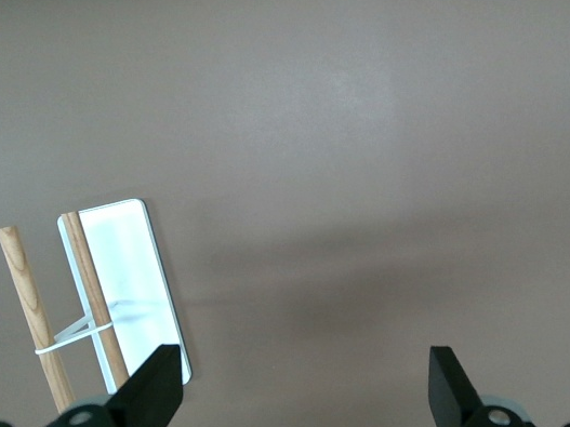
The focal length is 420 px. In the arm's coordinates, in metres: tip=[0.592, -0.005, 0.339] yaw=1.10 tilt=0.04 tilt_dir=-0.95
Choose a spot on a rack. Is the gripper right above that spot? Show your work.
Rack: at (127, 268)
Spot straight below the gripper: (330, 213)
Offset right in the image ≈ -0.253 m
Offset up in the image ≈ -0.065 m
Image right, in the arm's axes = (cos(yaw), sin(yaw)) = (cos(1.10), sin(1.10)) = (0.454, 0.891)
Image up, in the arm's axes = (-sin(yaw), cos(yaw)) = (-0.891, 0.454)
Move = offset right × image right + offset up × image up = -0.253 × (0.454, 0.891) + (-0.065) × (-0.891, 0.454) = (-0.057, -0.255) m
New position = tip + move = (0.592, -0.005) + (-0.057, -0.255) = (0.535, -0.260) m
Length of the move = √((-0.057)² + (-0.255)²) = 0.261 m
Lined up (within 0.02 m)? 0.261 ≥ 0.02, so no
